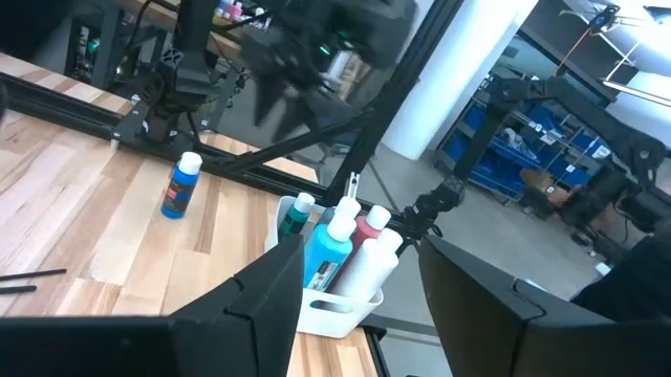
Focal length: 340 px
[request] How far off is the tray at (338,320) from whoever took this picture?
[reply] ~43.5 cm.
[request] Which is further off, point (431,90) or point (184,136)?
[reply] Point (431,90).
[request] Tell me the distance from the viewpoint to point (447,184).
[reply] ~78.1 cm.
[request] How far back from the lens is point (304,298)?
[reply] ~39.9 cm.
[request] distance from point (646,90) to the tray at (338,320)?
[reply] ~561.8 cm.
[request] Please report how much more distance separates the camera from point (646,90) than from point (69,154).
[reply] ~373.1 cm.
